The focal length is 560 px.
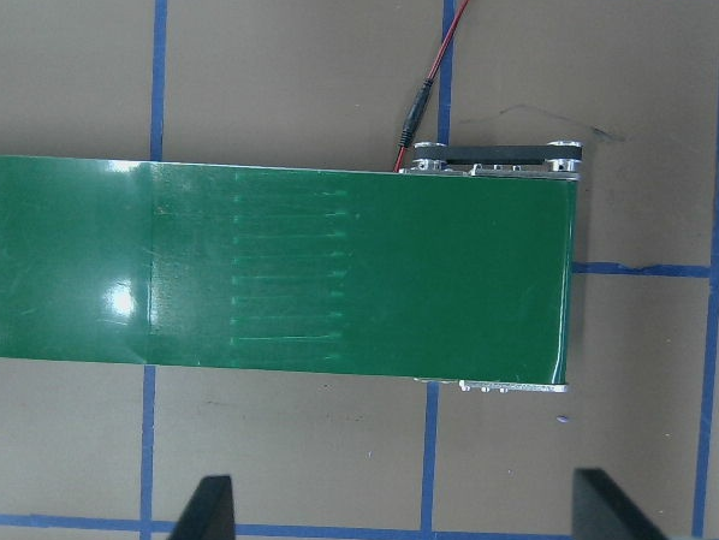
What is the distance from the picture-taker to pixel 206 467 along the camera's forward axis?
1.584 feet

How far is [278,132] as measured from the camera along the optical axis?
18.58 inches

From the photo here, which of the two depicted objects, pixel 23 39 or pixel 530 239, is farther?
pixel 23 39

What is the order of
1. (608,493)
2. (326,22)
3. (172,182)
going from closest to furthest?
(608,493) < (172,182) < (326,22)

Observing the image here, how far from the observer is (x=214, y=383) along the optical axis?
18.90 inches

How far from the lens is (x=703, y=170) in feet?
1.556

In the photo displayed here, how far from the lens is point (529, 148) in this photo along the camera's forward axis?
0.413 m

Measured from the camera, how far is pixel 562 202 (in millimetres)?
407

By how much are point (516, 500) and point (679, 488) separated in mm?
144

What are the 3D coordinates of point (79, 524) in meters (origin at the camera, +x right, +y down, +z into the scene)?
(-0.246, 0.225, 0.485)

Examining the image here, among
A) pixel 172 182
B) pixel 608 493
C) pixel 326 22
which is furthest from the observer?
pixel 326 22

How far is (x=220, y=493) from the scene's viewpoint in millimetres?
133

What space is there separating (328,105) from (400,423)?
0.280m

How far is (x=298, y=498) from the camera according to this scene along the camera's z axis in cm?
48.4

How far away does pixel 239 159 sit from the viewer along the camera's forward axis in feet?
1.551

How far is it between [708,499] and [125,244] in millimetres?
533

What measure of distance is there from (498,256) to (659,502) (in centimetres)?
27.9

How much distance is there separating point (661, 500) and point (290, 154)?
44.3 cm

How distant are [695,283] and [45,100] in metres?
0.577

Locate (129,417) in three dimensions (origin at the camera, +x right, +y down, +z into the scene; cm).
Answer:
(-20.0, 12.9, 48.1)

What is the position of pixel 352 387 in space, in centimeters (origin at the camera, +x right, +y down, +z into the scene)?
(-0.6, 10.2, 48.0)

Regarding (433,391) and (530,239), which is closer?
(530,239)

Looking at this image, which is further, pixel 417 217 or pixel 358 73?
pixel 358 73
